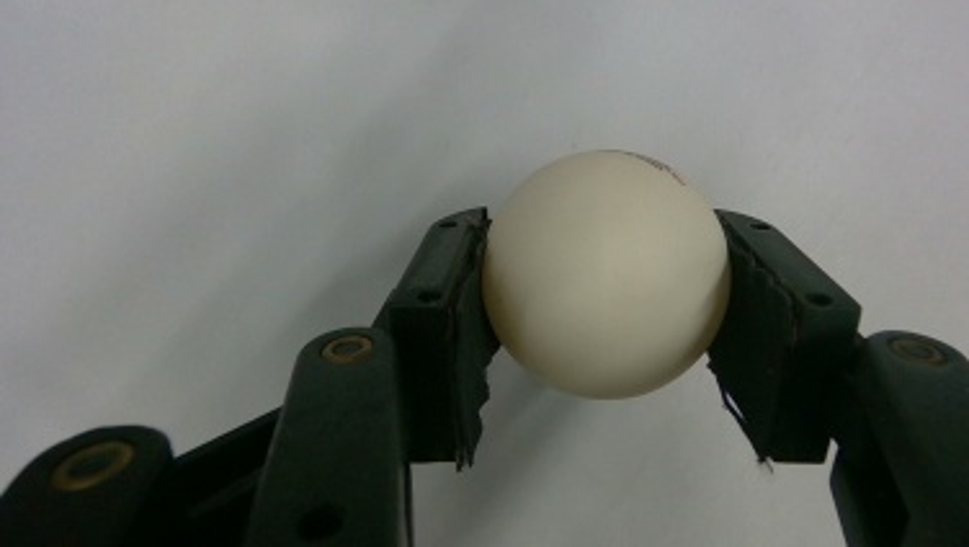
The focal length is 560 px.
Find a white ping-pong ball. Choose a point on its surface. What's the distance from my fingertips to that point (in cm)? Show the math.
Where the fingertips would meet: at (594, 275), depth ~ 11.4 cm
White ping-pong ball: at (604, 269), depth ~ 6.9 cm
Ahead = object depth - fingertip depth = 6.9 - 11.4 = -4.5 cm
Right of the fingertips ~ -0.2 cm
Down from the fingertips ~ -0.4 cm
Distance = sqrt(ahead**2 + right**2 + down**2) = sqrt((-4.5)**2 + (-0.2)**2 + (-0.4)**2) = 4.5 cm
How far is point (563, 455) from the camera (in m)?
0.14
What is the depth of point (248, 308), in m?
0.14
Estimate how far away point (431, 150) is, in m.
0.15
